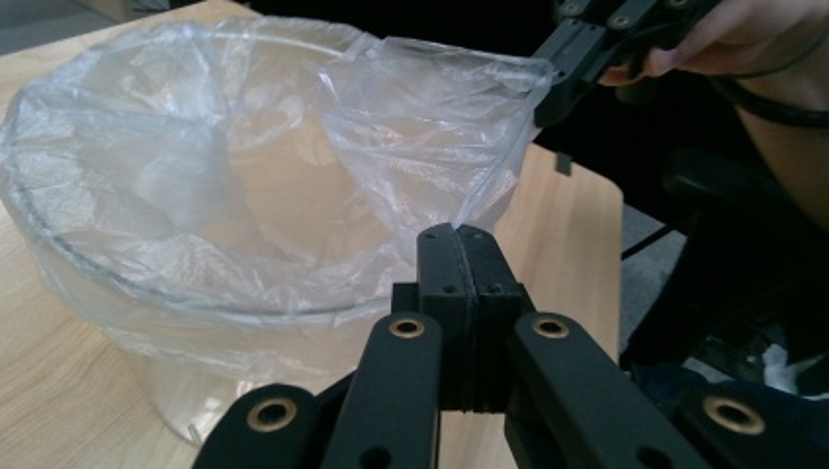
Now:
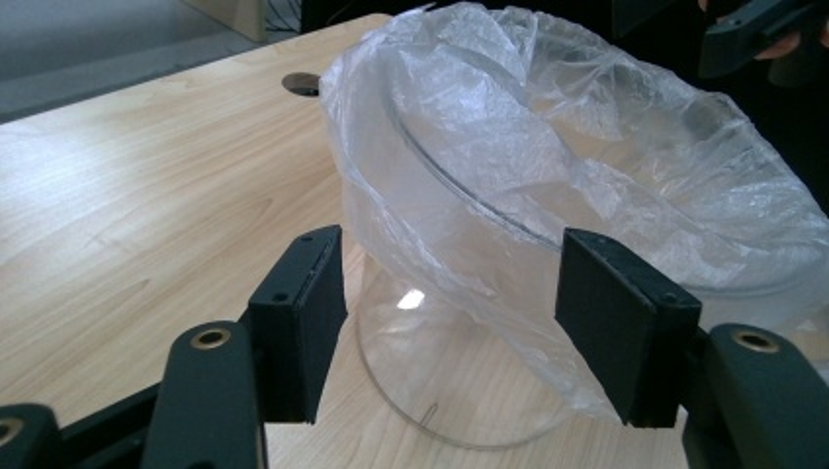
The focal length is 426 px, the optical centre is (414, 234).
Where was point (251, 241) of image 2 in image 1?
[14, 266]
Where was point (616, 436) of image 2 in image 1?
hidden
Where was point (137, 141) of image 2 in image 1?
out of view
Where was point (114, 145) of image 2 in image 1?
out of view
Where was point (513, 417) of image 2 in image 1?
hidden
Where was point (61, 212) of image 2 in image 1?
out of view
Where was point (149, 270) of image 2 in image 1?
out of view
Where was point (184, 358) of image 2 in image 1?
on the gripper
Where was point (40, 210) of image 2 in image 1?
out of view
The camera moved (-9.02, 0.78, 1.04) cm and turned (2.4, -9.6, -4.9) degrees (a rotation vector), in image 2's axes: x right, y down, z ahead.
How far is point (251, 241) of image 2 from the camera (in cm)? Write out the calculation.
In image 1: (14, 266)
Lens distortion: small
Without the rotation = (14, 266) rotated by (-2.4, 9.6, 4.9) degrees = (129, 252)
Shift in x = 129 − 251 = -122 px
Pixels from centre = 129 − 414 = -285 px
Depth = (focal length × move right − pixels from centre × move ahead) / shift = (426 × (-9.02) − (-285) × 1.04) / (-122) = (-3842.52 − (-296.4)) / (-122) = -3546.12 / (-122) = 29.1 cm
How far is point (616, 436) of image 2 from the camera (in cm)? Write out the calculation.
In image 1: hidden, so can't triangulate
Depth by eye ≈ 24.5 cm
